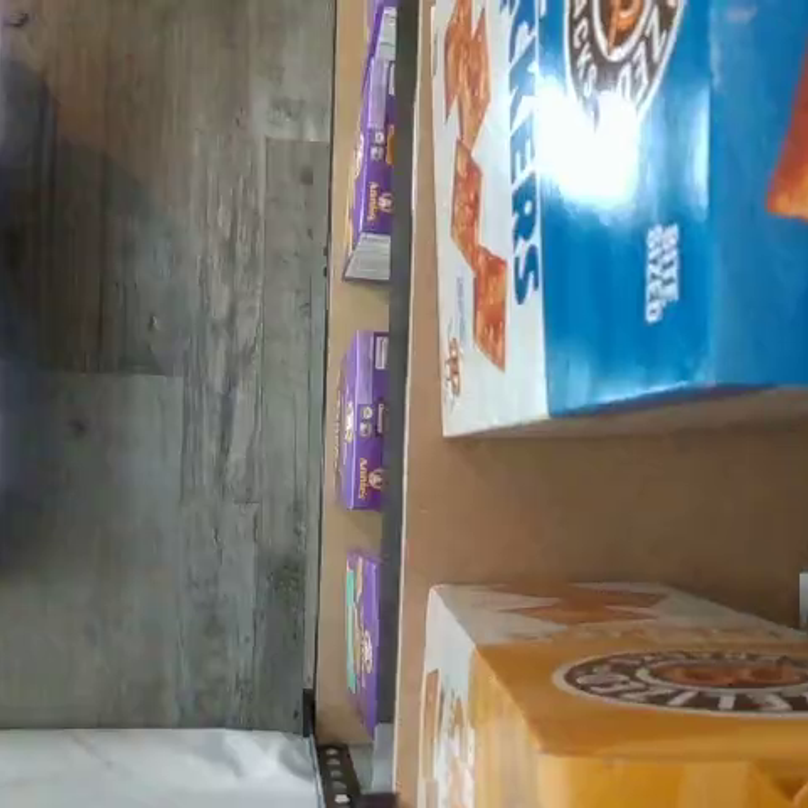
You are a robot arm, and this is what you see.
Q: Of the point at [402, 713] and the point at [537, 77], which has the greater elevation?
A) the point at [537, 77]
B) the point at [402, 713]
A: A) the point at [537, 77]
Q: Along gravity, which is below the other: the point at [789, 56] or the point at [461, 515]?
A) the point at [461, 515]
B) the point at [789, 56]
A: A) the point at [461, 515]
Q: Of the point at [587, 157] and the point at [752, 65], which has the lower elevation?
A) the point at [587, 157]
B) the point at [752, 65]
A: A) the point at [587, 157]
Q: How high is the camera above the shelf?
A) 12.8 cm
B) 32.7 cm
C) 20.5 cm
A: B) 32.7 cm
